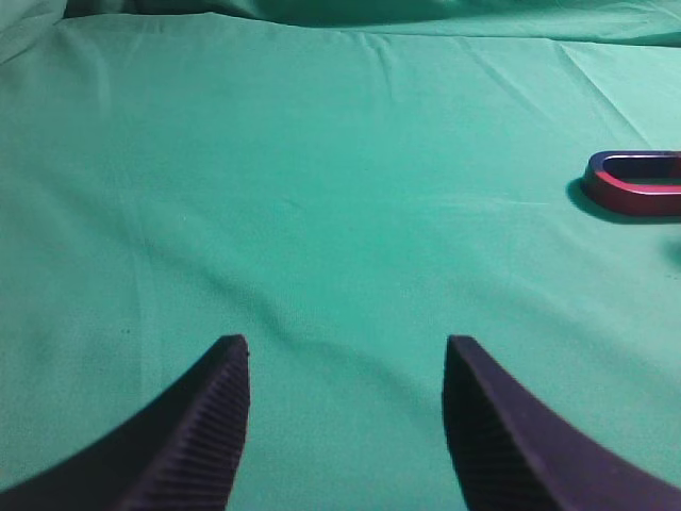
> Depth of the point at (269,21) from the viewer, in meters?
0.596 m.
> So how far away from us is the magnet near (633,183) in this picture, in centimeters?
36.9 cm.
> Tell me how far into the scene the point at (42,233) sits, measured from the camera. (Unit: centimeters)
29.6 cm.
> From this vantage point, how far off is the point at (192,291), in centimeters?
27.0 cm.
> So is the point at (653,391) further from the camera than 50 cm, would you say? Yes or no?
No.
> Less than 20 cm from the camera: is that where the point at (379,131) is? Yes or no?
No.
